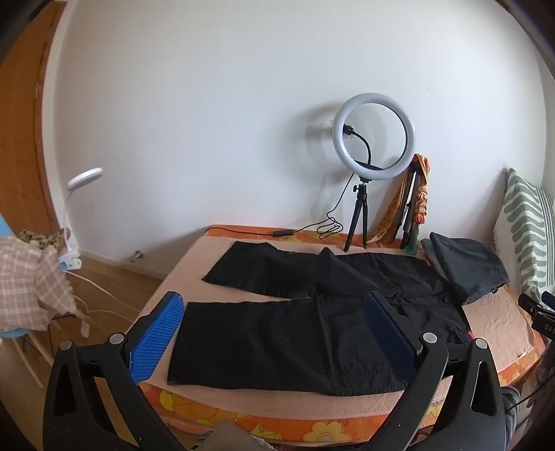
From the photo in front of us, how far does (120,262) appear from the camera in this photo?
102.5 centimetres

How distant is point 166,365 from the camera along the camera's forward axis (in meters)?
0.292

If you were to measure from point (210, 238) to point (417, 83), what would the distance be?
897 millimetres

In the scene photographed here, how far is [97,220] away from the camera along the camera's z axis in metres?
0.921

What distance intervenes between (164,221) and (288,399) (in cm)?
82.8

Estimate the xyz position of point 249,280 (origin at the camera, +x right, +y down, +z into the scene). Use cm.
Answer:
(-5.6, 12.5, 49.9)

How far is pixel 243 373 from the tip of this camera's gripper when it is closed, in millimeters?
262

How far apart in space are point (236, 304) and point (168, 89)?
2.460ft

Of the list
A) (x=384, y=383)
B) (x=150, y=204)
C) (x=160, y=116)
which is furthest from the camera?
(x=150, y=204)

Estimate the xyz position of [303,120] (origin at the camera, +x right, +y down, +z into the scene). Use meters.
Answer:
(0.093, -0.335, 0.591)

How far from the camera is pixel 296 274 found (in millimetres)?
477

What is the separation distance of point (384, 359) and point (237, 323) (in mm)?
296

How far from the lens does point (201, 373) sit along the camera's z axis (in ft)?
0.925

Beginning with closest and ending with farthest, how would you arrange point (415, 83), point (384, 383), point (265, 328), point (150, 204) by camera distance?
point (384, 383)
point (265, 328)
point (415, 83)
point (150, 204)

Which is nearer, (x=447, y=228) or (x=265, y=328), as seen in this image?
(x=265, y=328)

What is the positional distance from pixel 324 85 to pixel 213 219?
62.2 cm

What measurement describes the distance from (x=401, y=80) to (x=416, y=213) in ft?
1.442

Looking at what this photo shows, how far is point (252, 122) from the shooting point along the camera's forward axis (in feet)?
2.022

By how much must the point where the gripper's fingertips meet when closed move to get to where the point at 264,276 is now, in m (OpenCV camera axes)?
(-0.021, 0.078, 0.366)

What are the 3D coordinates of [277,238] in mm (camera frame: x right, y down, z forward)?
(14, 31, 705)

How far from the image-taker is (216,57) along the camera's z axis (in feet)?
1.681

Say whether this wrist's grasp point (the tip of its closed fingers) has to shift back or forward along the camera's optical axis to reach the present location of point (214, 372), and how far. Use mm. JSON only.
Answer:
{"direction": "forward", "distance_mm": 156}

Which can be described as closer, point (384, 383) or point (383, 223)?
point (384, 383)

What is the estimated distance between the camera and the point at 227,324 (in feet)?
1.273

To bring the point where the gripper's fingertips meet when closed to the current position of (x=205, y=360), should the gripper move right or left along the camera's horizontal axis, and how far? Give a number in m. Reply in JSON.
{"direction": "left", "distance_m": 0.119}

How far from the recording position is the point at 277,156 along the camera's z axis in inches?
25.93

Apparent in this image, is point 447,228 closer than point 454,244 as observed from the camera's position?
No
